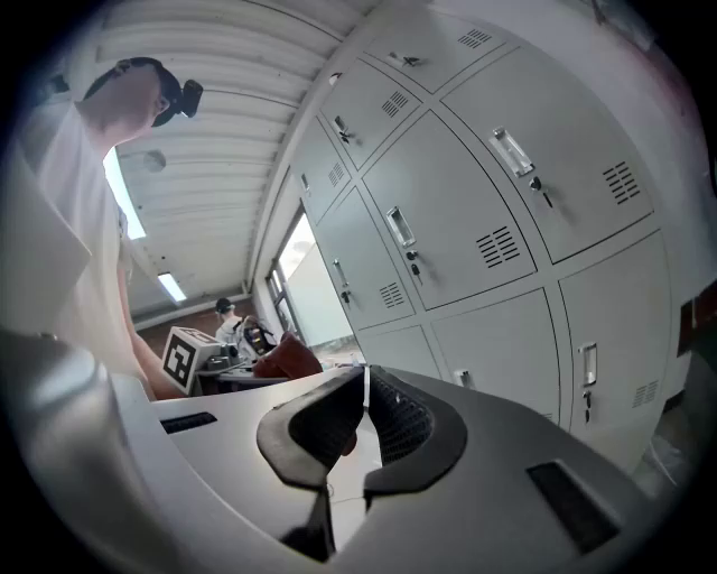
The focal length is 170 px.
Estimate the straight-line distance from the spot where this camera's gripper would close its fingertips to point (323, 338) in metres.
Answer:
2.004

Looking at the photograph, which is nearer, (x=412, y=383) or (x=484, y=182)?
(x=412, y=383)

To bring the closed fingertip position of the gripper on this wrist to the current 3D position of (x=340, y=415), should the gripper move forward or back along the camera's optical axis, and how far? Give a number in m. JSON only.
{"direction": "back", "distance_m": 0.028}

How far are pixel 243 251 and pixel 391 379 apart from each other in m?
3.212

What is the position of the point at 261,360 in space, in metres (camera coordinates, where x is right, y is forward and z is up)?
(-0.114, 0.169, -0.088)

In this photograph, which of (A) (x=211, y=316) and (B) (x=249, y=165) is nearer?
(B) (x=249, y=165)

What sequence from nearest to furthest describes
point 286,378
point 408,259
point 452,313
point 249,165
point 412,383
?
point 412,383, point 286,378, point 452,313, point 408,259, point 249,165

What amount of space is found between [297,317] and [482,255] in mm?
2421

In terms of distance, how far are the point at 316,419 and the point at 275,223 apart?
2341mm

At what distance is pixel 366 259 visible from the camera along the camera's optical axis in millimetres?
490

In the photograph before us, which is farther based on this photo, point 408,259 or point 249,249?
point 249,249

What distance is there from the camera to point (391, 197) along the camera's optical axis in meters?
0.397

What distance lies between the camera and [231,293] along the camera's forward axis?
3.007m

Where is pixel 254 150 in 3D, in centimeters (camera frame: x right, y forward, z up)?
(-111.1, 133.2, 139.6)

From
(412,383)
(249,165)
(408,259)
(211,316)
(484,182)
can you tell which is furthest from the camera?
(211,316)

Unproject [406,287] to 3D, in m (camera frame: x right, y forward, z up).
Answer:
(0.114, 0.418, -0.010)

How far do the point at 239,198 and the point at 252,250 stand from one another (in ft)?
2.970

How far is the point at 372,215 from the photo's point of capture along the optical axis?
44.7 centimetres

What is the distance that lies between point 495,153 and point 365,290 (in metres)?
0.465

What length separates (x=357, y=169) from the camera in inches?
17.73

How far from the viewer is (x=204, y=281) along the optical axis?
257.8cm

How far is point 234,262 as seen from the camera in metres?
2.631

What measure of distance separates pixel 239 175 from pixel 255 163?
9.58 inches

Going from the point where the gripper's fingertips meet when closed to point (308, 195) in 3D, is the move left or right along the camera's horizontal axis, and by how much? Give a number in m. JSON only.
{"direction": "left", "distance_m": 0.208}

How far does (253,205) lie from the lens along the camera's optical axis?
75.07 inches

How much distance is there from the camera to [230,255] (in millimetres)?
2422

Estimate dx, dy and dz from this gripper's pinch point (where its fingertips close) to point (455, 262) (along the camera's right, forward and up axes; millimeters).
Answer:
(205, 220, 97)
